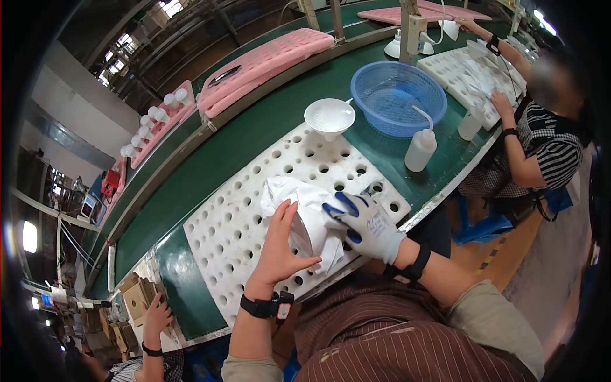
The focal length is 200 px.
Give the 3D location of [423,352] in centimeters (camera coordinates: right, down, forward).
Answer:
(14.1, 18.8, 14.7)

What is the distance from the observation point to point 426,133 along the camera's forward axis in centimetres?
34.4

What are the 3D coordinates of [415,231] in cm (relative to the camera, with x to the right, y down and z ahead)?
(28.2, 9.0, 44.3)

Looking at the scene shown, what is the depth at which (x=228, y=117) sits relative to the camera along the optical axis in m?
0.64

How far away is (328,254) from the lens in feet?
1.28

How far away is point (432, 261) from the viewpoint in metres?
0.29

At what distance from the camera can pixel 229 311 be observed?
416 millimetres

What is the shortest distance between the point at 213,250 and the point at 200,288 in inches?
6.21

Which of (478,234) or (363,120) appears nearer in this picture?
(363,120)

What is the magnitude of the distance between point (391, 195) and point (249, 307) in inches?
14.96

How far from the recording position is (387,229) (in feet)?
1.12

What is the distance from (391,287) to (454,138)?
0.48m

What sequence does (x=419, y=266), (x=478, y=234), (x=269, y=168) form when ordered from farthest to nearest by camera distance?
(x=478, y=234) > (x=269, y=168) > (x=419, y=266)

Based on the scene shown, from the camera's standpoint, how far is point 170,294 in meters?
0.51

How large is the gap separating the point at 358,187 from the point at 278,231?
0.701 feet

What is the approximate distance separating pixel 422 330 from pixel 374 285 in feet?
0.80

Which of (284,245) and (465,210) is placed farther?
(465,210)

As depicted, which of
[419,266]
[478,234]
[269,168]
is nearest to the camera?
[419,266]

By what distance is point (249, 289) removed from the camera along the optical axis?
32.2 cm

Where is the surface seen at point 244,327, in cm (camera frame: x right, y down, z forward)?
(-11.2, 23.7, 28.7)

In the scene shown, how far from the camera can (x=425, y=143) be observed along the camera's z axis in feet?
1.20

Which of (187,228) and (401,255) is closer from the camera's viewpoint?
(401,255)

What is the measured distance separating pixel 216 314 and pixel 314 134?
1.964 feet
